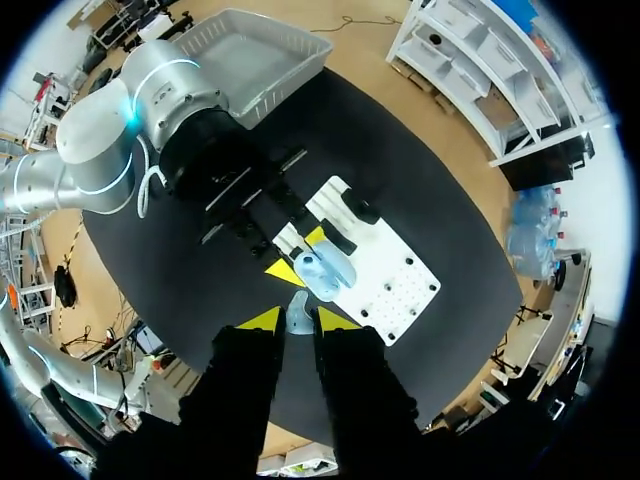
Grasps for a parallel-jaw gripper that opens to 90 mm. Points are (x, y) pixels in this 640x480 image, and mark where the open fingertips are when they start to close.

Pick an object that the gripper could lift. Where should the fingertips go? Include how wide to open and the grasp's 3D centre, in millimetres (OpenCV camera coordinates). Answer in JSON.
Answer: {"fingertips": [[346, 218], [365, 198]], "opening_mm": 48, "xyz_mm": [80, -40, 339]}

